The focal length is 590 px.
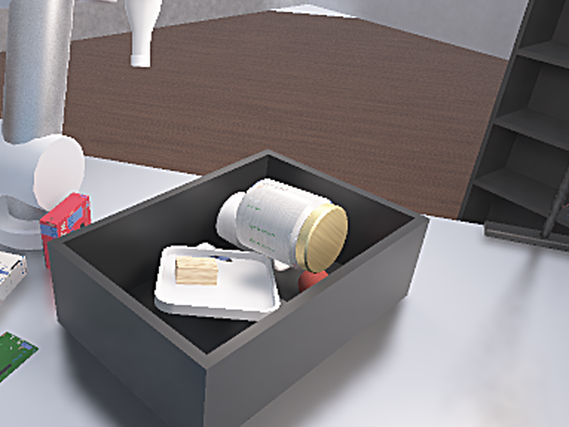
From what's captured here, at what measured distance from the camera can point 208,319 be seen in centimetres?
72.6

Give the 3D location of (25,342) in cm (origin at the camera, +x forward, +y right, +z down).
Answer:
(64.9, -30.5, 15.3)

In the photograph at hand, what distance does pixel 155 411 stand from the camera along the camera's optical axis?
0.592m

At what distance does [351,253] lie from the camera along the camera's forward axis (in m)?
0.844

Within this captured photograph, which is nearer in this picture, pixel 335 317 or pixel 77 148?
pixel 335 317

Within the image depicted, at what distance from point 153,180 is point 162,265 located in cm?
36.6

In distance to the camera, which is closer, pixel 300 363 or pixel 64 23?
pixel 300 363

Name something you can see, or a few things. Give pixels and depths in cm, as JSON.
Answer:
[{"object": "block", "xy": [196, 271], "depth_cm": 66.7}, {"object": "jar", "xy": [291, 225], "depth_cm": 64.6}]

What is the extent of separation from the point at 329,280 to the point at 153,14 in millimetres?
573

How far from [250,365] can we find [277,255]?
15.0 cm

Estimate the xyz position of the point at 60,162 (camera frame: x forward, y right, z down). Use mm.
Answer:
(786, -312, -72)

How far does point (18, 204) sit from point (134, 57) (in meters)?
0.327

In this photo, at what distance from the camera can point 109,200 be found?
95.1 centimetres

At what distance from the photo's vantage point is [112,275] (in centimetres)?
71.7

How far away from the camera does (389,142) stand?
9.468 feet

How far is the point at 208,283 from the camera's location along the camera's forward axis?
67.6 centimetres

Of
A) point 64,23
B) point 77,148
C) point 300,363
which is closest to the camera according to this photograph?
point 300,363

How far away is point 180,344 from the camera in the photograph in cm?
51.9
